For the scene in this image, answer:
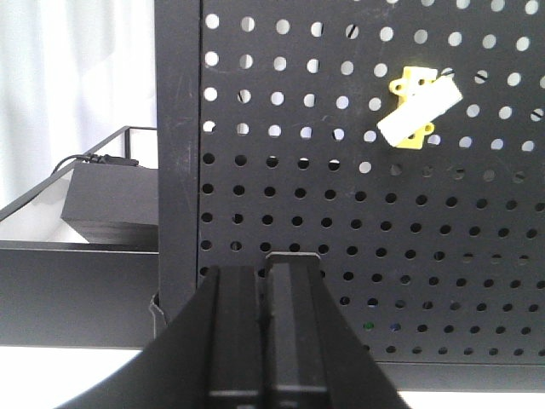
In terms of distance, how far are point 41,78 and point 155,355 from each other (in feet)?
3.16

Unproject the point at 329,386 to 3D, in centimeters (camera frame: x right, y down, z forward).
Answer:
(1.1, 3.1, 6.6)

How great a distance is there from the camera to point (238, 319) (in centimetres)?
8.7

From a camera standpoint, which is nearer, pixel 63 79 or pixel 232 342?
pixel 232 342

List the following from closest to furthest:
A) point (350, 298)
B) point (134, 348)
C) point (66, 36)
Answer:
point (350, 298)
point (134, 348)
point (66, 36)

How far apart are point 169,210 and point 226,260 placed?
4.1cm

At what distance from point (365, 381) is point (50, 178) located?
395 millimetres

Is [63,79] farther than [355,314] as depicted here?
Yes

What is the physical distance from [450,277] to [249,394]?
198 mm

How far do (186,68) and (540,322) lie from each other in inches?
9.58

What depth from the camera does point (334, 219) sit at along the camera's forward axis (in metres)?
0.22

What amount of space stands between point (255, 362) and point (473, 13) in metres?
0.19

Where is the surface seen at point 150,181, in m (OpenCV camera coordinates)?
(-0.074, -0.003, 0.279)

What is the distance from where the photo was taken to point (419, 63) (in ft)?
0.65

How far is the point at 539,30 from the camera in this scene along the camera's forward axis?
195 mm

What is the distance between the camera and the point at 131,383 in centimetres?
6.4

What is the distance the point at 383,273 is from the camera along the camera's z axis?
0.23 m

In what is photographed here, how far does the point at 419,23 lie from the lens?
19.1cm

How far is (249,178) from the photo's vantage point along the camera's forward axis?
0.21 meters

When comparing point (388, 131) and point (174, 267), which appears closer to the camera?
point (388, 131)

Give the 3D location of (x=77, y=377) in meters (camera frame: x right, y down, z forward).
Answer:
(-0.113, 0.117, 0.259)

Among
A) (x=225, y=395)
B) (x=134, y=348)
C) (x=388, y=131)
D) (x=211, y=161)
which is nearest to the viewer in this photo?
(x=225, y=395)

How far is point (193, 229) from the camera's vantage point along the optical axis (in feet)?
0.72
